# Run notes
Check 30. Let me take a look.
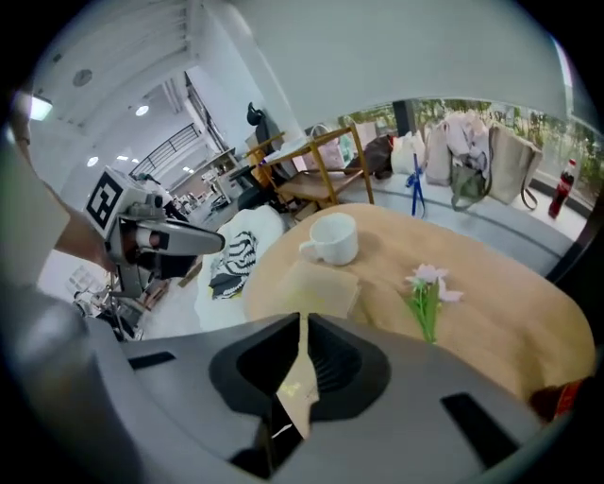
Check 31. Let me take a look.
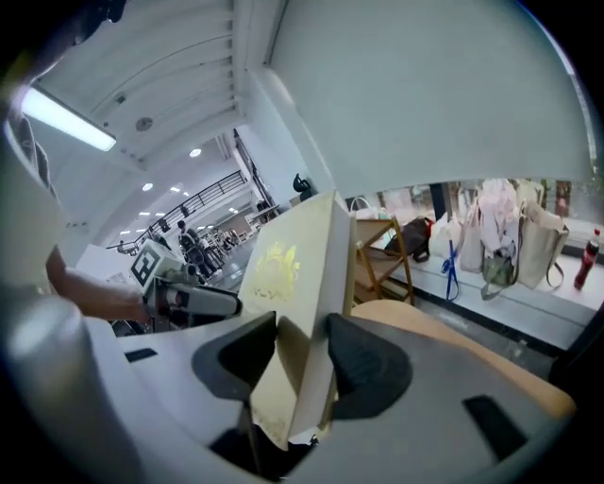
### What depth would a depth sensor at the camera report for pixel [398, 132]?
approximately 60 cm

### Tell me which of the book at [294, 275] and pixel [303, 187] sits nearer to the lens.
the book at [294, 275]

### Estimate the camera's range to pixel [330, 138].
approximately 108 cm

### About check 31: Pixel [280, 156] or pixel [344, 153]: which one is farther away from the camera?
pixel [280, 156]

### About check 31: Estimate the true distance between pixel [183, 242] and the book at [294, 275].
approximately 386 cm

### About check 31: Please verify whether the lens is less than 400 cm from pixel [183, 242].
yes

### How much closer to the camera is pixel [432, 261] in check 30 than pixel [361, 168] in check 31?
77 cm

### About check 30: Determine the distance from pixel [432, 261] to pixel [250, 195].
approximately 133 cm

